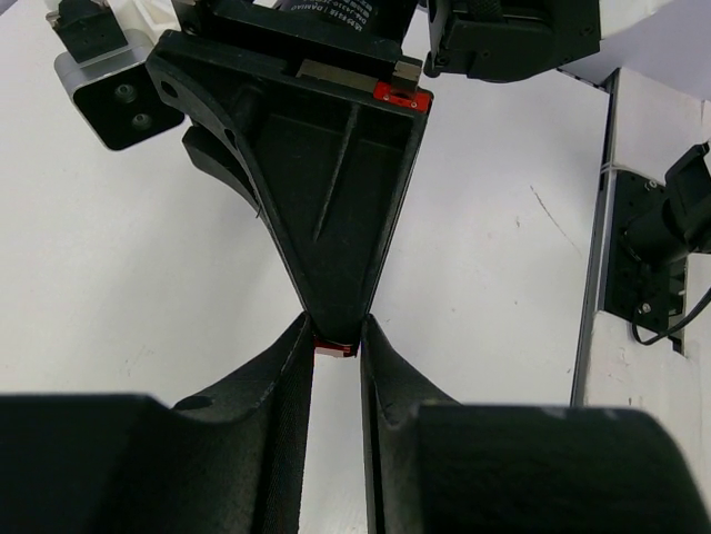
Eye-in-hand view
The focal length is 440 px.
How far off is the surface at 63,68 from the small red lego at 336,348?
17.1 cm.
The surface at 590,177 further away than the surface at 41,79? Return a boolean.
True
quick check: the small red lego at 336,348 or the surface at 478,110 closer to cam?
The small red lego at 336,348.
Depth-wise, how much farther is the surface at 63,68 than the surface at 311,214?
3.4 cm.
